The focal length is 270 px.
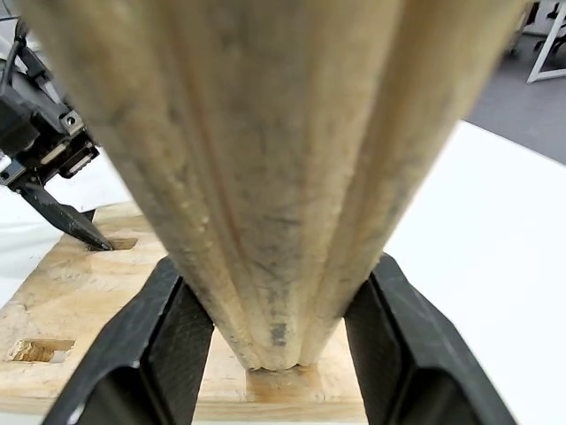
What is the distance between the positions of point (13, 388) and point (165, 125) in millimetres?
176

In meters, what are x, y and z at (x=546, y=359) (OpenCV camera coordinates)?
(0.146, 0.071, 0.144)

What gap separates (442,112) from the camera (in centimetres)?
3.7

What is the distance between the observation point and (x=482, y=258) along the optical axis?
0.644 ft

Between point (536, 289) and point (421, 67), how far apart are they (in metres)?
0.21

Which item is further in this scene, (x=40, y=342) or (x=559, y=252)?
(x=559, y=252)

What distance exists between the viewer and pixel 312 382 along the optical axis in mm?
113

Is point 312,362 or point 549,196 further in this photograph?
point 549,196

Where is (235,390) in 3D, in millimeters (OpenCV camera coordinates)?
(-19, 68, 114)

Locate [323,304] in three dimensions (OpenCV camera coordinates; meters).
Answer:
(0.011, 0.019, 0.069)

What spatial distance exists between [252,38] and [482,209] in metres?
0.27

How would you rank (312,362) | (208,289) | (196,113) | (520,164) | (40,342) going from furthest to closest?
(520,164), (40,342), (312,362), (208,289), (196,113)

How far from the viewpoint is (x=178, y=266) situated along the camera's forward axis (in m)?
0.06

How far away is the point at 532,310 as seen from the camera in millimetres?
165

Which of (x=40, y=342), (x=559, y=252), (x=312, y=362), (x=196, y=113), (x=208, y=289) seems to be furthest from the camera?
(x=559, y=252)

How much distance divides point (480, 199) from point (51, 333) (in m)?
0.34

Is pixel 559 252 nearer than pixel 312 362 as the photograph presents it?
No

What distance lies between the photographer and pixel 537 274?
7.20 inches

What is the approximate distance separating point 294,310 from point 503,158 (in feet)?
1.09

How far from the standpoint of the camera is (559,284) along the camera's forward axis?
6.91 inches

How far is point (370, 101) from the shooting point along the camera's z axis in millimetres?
36

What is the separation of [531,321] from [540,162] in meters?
0.20

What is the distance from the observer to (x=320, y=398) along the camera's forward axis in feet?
0.36
